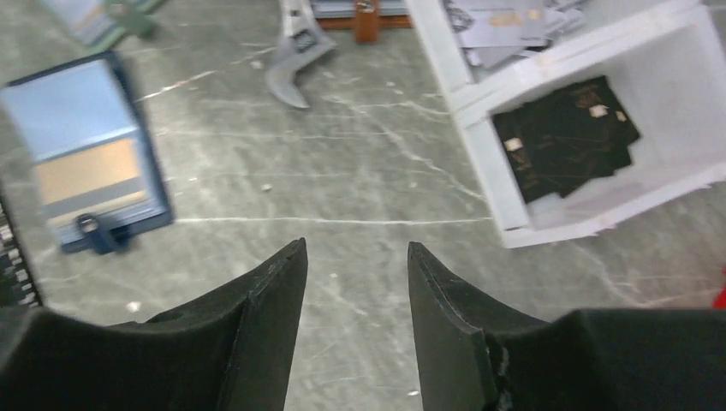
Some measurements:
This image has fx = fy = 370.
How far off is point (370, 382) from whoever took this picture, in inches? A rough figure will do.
13
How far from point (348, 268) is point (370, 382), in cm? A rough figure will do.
10
